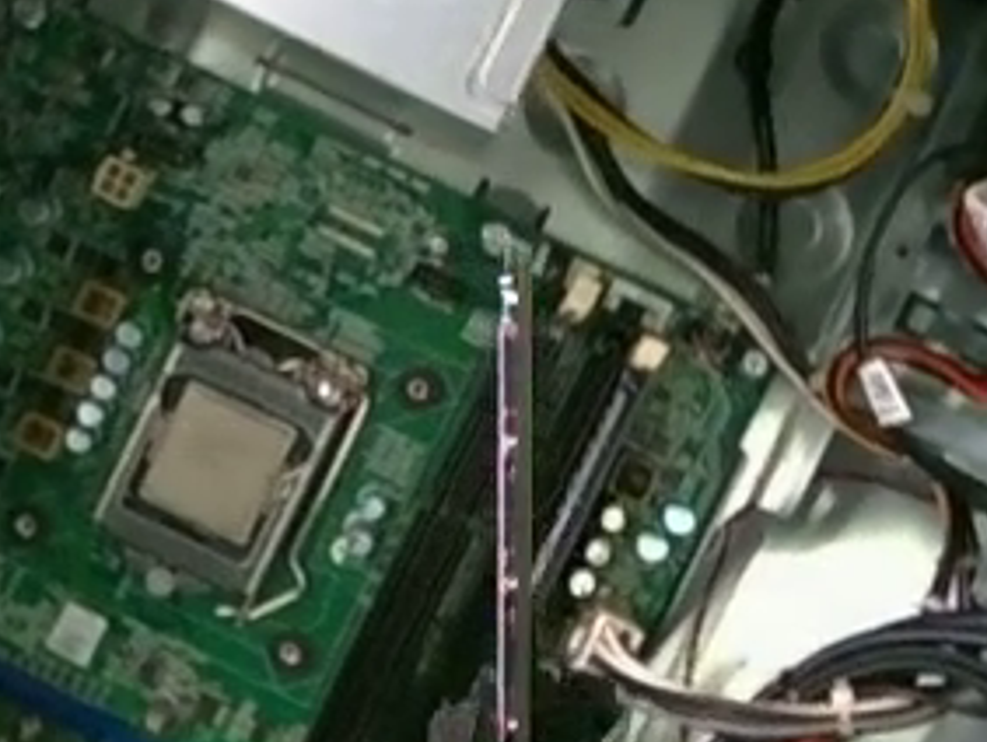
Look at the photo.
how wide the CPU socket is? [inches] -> 2.0 inches
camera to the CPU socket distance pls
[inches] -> 13.7 inches
